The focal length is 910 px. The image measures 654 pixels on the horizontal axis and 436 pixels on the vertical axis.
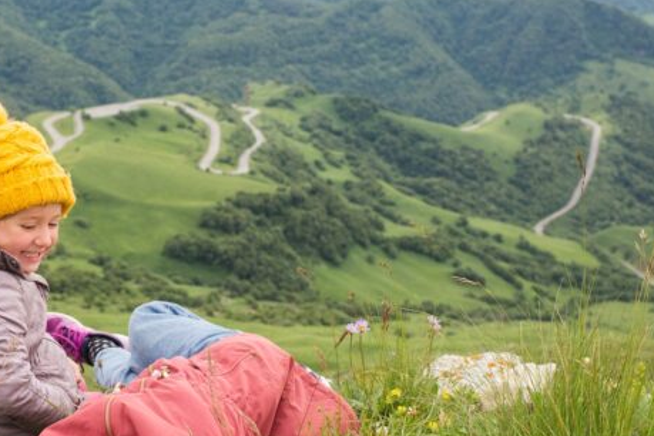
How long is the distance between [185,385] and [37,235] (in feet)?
5.06

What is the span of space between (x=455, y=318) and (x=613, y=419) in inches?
48.6

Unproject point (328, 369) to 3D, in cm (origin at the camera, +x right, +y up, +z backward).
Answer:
(0, -99, -590)

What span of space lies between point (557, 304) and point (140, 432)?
2502mm

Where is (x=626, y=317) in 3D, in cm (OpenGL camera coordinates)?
(142, -48, -457)

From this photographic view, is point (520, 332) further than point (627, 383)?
Yes

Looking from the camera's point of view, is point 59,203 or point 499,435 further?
point 59,203

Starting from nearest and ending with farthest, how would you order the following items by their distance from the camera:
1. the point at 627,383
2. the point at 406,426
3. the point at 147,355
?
1. the point at 627,383
2. the point at 406,426
3. the point at 147,355

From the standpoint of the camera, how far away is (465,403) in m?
4.97

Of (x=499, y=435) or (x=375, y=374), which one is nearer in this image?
(x=499, y=435)

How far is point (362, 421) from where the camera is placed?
4493 mm

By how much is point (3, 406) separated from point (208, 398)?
1.16 metres

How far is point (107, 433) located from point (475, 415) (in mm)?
1888

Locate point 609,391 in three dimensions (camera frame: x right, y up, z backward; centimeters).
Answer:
(120, -75, -406)

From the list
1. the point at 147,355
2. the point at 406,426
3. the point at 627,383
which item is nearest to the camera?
the point at 627,383

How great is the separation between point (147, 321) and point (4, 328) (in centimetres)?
147

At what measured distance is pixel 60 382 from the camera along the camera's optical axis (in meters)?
5.06

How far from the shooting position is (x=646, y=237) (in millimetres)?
4333

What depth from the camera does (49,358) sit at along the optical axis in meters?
5.14

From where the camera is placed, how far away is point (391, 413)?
529 cm

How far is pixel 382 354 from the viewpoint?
5332mm

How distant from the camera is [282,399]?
15.0 feet

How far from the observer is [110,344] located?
656 cm
